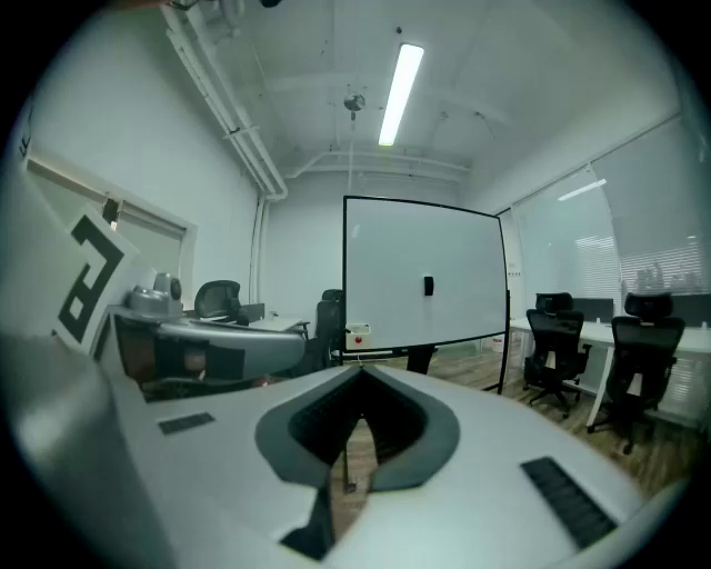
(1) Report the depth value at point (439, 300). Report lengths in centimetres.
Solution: Roughly 90.2 cm.
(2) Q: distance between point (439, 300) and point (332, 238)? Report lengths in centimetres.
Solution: approx 199.6 cm
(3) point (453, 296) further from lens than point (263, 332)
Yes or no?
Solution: yes
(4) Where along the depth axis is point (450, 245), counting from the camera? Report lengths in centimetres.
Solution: It's about 92.8 cm away.
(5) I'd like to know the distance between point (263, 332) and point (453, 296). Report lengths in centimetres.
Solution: Straight line: 103.2 cm.
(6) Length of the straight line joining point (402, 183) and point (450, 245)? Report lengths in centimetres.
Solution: approx 238.5 cm
